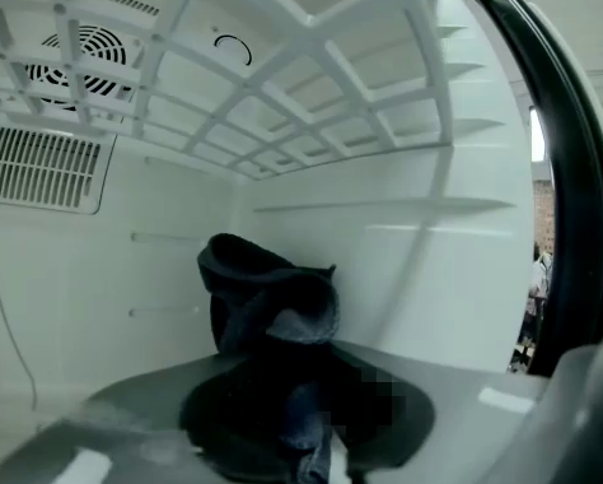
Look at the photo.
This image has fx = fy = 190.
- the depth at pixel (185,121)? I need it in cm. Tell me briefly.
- The z-distance from the camera to pixel (185,121) is 13.1 cm.
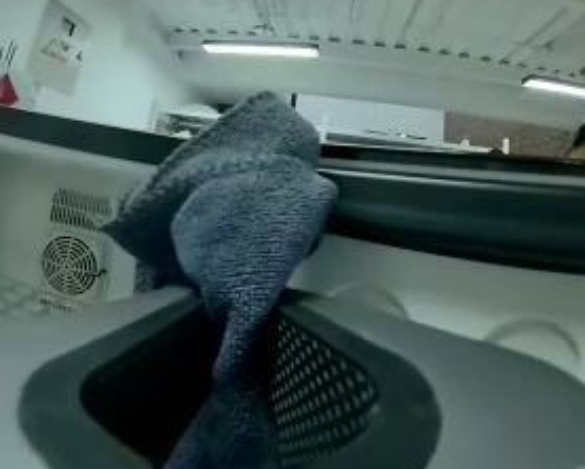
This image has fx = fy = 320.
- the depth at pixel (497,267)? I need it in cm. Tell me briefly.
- The z-distance from the camera to pixel (497,267) is 10.6 cm.
